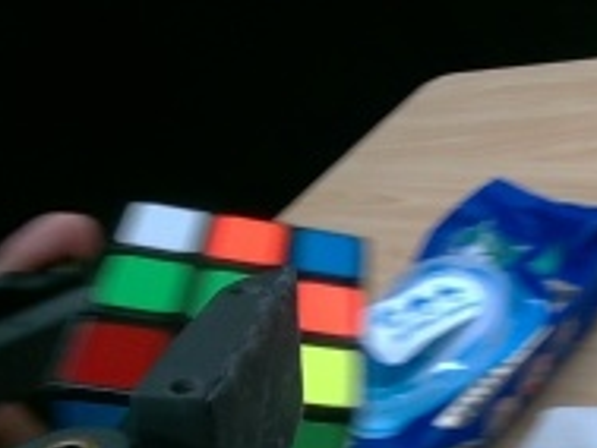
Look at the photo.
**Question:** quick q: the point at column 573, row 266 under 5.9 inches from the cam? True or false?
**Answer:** false

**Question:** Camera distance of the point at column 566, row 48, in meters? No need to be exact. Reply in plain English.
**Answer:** The range from the camera to the point at column 566, row 48 is 1.34 meters.

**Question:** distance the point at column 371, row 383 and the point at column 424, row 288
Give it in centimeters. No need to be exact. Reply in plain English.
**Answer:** The vector from the point at column 371, row 383 to the point at column 424, row 288 has a length of 6 centimeters.

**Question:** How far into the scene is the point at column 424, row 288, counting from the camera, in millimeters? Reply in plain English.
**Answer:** The point at column 424, row 288 sits 335 millimeters from the camera.

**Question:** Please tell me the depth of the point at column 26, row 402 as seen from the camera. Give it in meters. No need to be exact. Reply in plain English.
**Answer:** The camera is separated from the point at column 26, row 402 by 0.21 meters.

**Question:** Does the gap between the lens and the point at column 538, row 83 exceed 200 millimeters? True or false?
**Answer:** true

